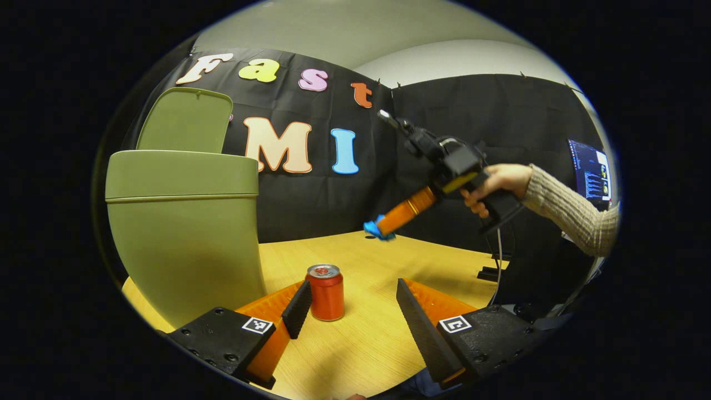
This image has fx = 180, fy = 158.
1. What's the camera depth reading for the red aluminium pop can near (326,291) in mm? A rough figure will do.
Roughly 202 millimetres from the viewpoint.
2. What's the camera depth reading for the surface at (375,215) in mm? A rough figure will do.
Roughly 1022 millimetres from the viewpoint.
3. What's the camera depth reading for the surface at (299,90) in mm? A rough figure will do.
Roughly 741 millimetres from the viewpoint.
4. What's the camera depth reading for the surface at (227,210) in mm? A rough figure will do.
Roughly 137 millimetres from the viewpoint.
